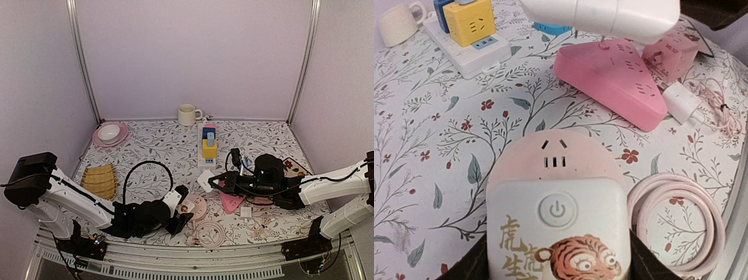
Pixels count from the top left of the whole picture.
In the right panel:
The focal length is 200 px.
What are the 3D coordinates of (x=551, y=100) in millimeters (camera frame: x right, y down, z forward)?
(-9, -42, 227)

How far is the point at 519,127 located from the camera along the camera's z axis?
204mm

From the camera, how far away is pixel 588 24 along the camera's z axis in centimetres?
6.7

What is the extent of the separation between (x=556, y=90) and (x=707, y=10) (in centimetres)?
18.4

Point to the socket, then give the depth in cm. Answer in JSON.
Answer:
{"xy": [558, 192], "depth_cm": 7.2}

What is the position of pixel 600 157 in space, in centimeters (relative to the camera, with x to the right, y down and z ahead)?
(3.0, 1.5, 14.4)

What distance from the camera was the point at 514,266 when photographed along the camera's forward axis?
6.0 cm

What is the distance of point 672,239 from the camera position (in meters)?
0.139

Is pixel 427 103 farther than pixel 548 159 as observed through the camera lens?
Yes

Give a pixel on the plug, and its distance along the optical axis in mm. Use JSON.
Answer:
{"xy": [602, 18], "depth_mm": 63}

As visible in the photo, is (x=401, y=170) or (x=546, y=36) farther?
(x=546, y=36)

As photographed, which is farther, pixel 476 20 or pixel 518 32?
pixel 518 32

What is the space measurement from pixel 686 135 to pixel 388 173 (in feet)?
1.145

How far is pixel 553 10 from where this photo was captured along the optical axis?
65 millimetres

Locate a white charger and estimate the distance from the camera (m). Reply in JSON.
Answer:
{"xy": [683, 105], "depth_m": 0.197}

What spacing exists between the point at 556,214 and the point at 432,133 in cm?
19.7

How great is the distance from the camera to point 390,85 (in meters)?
0.253

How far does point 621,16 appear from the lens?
0.061 metres

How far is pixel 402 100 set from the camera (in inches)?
9.08

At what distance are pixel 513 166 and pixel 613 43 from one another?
20.9 centimetres
